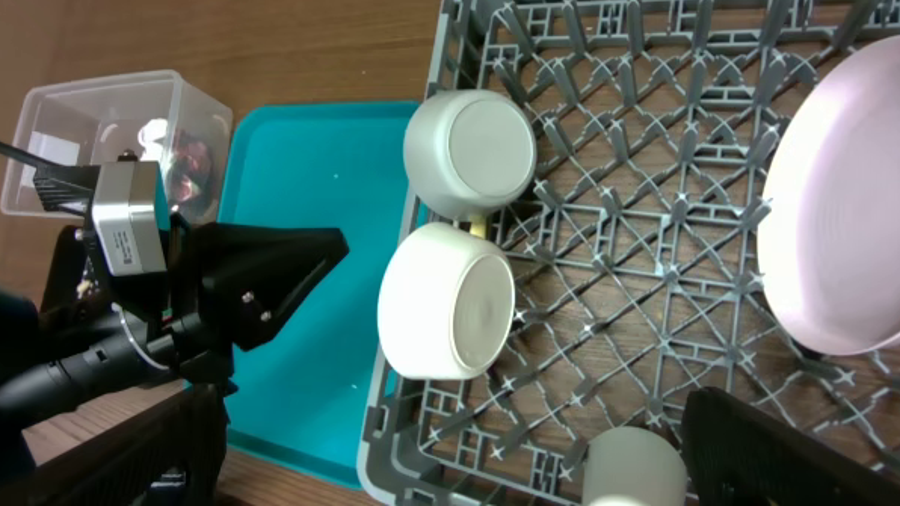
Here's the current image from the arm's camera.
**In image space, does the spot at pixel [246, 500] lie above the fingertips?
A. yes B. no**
B. no

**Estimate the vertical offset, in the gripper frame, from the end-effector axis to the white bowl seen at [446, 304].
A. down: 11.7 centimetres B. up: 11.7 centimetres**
A. down: 11.7 centimetres

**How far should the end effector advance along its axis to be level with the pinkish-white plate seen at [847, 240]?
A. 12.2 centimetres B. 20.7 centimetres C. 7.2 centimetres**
B. 20.7 centimetres

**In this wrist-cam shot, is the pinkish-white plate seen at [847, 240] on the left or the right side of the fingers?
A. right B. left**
A. right

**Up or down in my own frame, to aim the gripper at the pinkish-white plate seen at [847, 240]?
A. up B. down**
B. down

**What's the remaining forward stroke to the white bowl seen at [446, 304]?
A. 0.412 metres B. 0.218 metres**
B. 0.218 metres

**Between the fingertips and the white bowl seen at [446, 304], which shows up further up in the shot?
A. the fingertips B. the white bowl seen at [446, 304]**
B. the white bowl seen at [446, 304]

